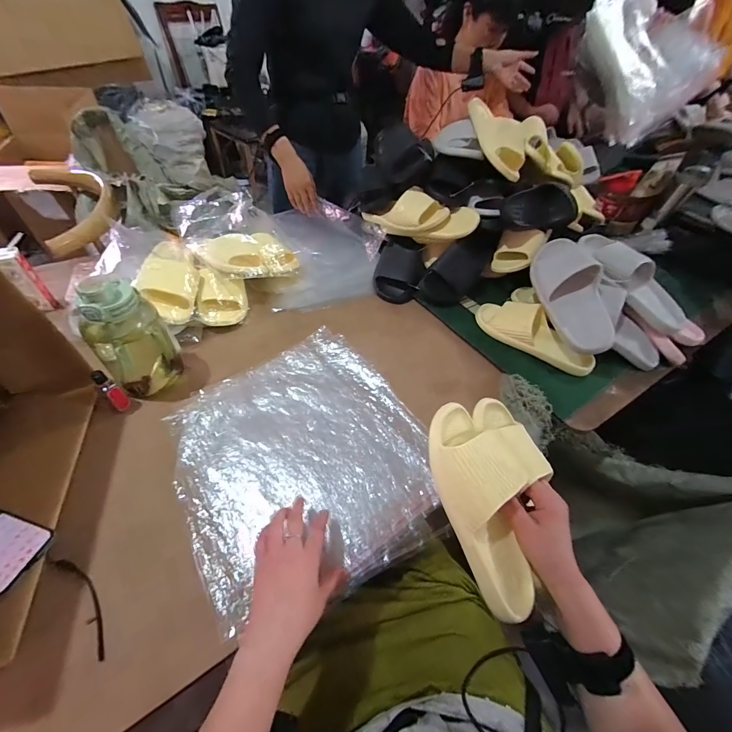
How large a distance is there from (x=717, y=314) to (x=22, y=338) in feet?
5.895

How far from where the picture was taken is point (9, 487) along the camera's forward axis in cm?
47.4

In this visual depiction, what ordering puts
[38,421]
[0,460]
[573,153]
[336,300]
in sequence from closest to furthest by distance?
[0,460] < [38,421] < [336,300] < [573,153]

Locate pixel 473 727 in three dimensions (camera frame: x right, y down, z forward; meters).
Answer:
(0.137, 0.461, 0.426)

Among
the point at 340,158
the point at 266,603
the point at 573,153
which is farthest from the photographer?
the point at 340,158

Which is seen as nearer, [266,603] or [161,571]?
[266,603]

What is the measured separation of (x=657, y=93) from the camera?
4.045 ft

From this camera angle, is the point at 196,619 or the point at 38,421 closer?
the point at 196,619

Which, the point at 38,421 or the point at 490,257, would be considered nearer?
the point at 38,421

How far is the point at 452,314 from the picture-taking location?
821 mm

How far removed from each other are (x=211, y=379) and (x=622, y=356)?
891mm

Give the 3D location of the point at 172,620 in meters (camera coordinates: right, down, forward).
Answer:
(-0.246, 0.324, 0.425)

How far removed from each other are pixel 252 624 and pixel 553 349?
2.488ft

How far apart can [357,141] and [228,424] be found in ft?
3.551

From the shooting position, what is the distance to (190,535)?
47.0 centimetres

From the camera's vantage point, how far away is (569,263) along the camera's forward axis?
0.708 meters

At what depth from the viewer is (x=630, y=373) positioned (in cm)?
74.8

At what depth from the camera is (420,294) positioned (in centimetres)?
85.0

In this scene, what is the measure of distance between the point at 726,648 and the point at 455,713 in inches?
24.93

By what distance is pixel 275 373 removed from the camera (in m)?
0.663

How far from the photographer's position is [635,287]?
768 mm

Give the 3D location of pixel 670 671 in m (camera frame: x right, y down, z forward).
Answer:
(0.393, 0.395, 0.431)

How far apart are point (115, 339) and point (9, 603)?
1.153 feet
